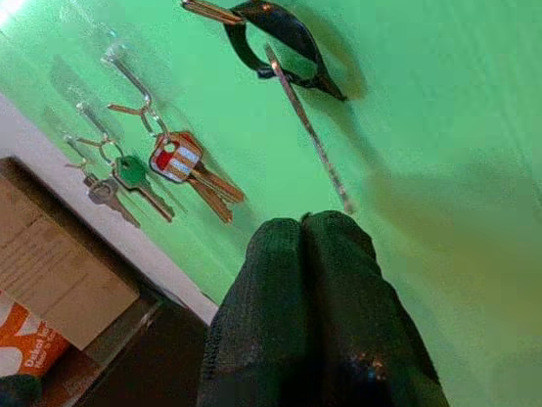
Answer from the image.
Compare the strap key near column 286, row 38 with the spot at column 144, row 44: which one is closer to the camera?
the strap key near column 286, row 38
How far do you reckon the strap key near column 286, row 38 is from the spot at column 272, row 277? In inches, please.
I'd say 2.1 inches.
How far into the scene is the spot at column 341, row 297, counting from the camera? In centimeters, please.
I'd say 6.7 centimeters.
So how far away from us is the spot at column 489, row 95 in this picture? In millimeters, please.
Maybe 73 millimeters.
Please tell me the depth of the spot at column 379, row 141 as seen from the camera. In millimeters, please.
Looks like 97 millimeters.
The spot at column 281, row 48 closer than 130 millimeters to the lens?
yes
